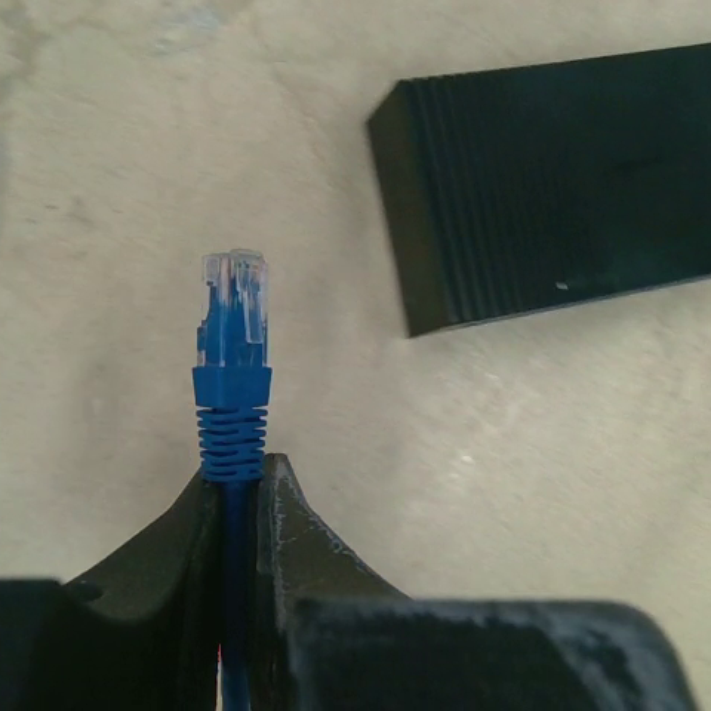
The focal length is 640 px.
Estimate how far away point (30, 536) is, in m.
0.169
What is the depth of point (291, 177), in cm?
18.5
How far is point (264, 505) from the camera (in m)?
0.108
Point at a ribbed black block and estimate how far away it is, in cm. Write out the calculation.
Position in the image: (608, 177)
Opposite edges: (601, 58), (646, 288)
Span in the image = √((646 - 601)² + (288 - 58)²) = 234 px
Real span ≈ 6.4 cm
Depth = focal length × real span / span in the image = 640 × 6.4 / 234 = 17.5 cm
